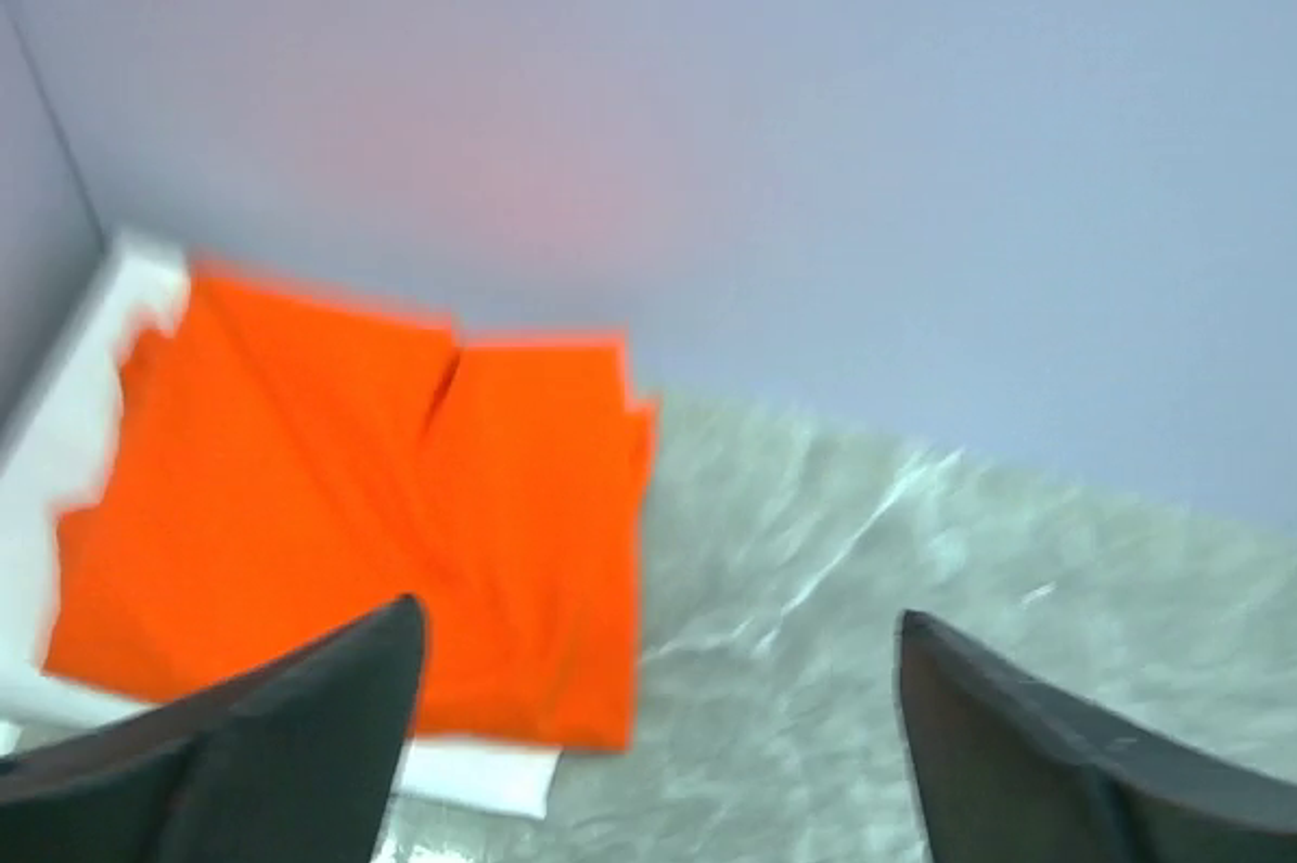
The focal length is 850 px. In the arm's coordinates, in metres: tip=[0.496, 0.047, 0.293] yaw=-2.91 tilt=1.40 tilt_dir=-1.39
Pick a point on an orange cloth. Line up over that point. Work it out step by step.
Orange cloth: at (326, 460)
Going straight down, the gripper lands at: (495, 845)
Error right in the image ≈ -0.100 m
Error up in the image ≈ 0.148 m
Image right, in the arm's axes = (cos(yaw), sin(yaw)) = (cos(-2.91), sin(-2.91)) = (-0.973, -0.230)
Image up, in the arm's axes = (-sin(yaw), cos(yaw)) = (0.230, -0.973)
Move = error right × image right + error up × image up = -0.100 × (-0.973, -0.230) + 0.148 × (0.230, -0.973) = (0.131, -0.121) m
New position = tip + move = (0.496, 0.047) + (0.131, -0.121) = (0.627, -0.074) m
Length of the move = √(0.131² + (-0.121)²) = 0.178 m
Lined up before moving (within 0.02 m)? 0.178 ≥ 0.02, so no
